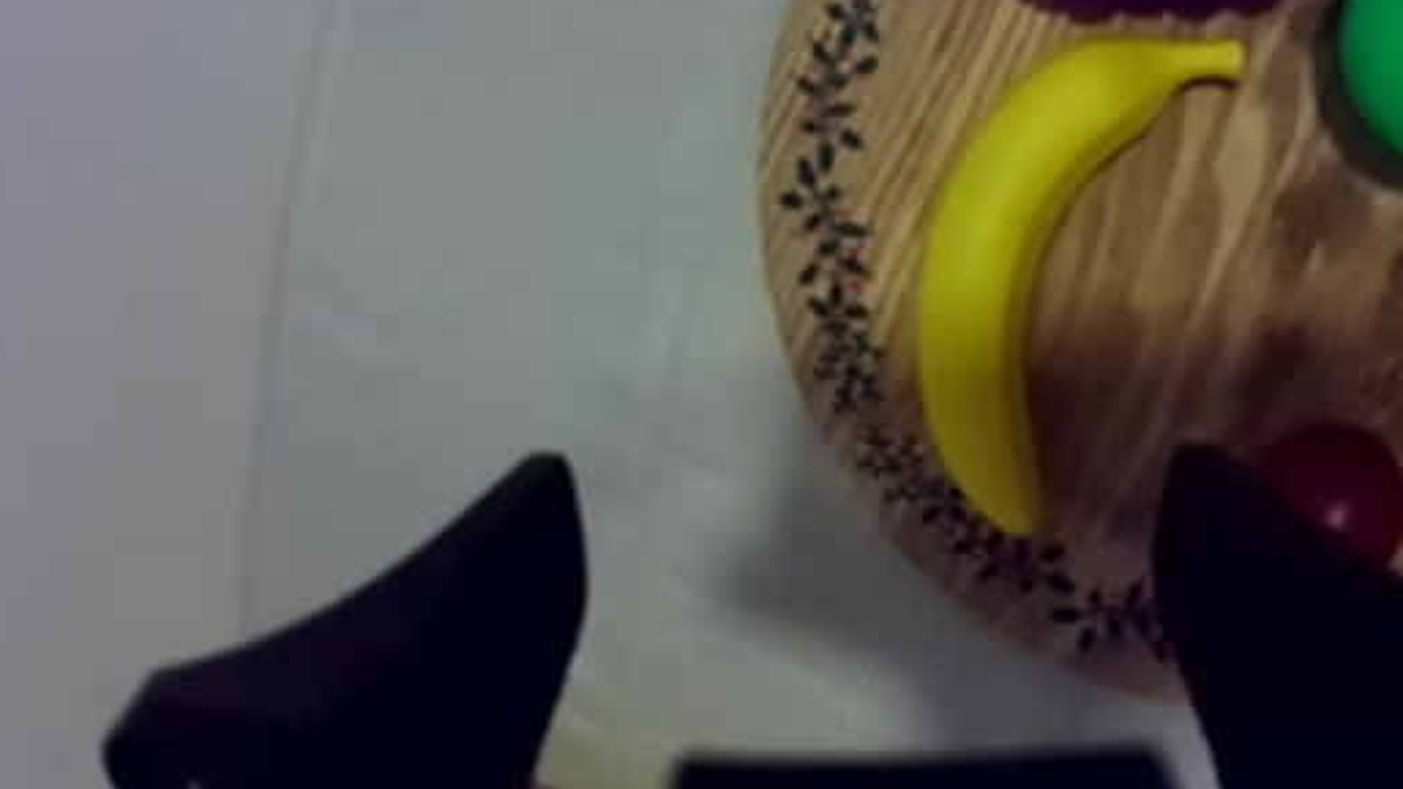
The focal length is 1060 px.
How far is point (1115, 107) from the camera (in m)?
0.291
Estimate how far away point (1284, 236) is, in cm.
30.3
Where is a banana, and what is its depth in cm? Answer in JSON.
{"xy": [1082, 105], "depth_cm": 29.1}
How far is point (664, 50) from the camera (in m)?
0.362
